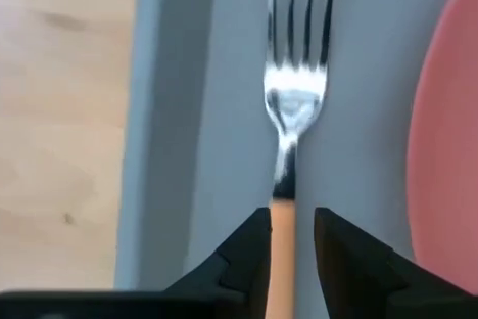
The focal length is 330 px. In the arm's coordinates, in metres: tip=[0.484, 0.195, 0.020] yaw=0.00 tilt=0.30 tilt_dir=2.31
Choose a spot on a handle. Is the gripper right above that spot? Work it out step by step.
Handle: pixel (283, 234)
Going straight down, the gripper lands at: (302, 202)
Offset right in the image ≈ -0.007 m
Offset up in the image ≈ -0.011 m
Image right, in the arm's axes = (cos(yaw), sin(yaw)) = (cos(0.00), sin(0.00)) = (1.000, 0.000)
Image up, in the arm's axes = (-sin(yaw), cos(yaw)) = (0.000, 1.000)
Move = offset right * image right + offset up * image up = -0.007 * (1.000, 0.000) + (-0.011) * (0.000, 1.000) = (-0.007, -0.011) m
Goal = tip + move = (0.484, 0.195) + (-0.007, -0.011) = (0.477, 0.184) m
Distance to move = sqrt((-0.007)^2 + (-0.011)^2) = 0.013 m
Lined up (within 0.02 m)? 0.013 < 0.02, so yes
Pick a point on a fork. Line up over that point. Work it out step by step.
Fork: pixel (285, 133)
Going straight down, the gripper lands at: (302, 202)
Offset right in the image ≈ -0.007 m
Offset up in the image ≈ 0.027 m
Image right, in the arm's axes = (cos(yaw), sin(yaw)) = (cos(0.00), sin(0.00)) = (1.000, 0.000)
Image up, in the arm's axes = (-sin(yaw), cos(yaw)) = (0.000, 1.000)
Move = offset right * image right + offset up * image up = -0.007 * (1.000, 0.000) + 0.027 * (0.000, 1.000) = (-0.007, 0.027) m
Goal = tip + move = (0.484, 0.195) + (-0.007, 0.027) = (0.477, 0.222) m
Distance to move = sqrt((-0.007)^2 + 0.027^2) = 0.028 m
Lined up already (within 0.02 m)? 0.028 >= 0.02, so no
